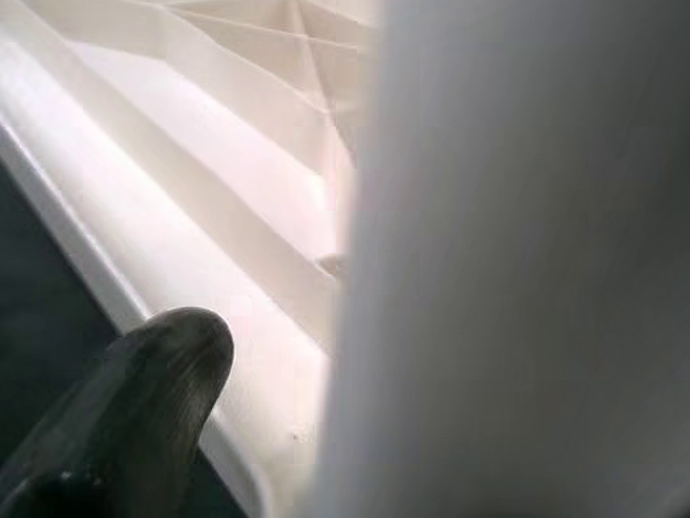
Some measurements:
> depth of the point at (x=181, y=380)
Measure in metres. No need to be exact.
0.08 m, roughly.
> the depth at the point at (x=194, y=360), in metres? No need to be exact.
Maybe 0.08 m.
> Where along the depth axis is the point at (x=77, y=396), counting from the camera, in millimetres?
That's 65 mm.
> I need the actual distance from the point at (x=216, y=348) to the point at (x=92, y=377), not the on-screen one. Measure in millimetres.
Around 26 mm, point to point.
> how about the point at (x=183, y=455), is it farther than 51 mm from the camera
yes
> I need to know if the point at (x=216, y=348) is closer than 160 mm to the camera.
yes
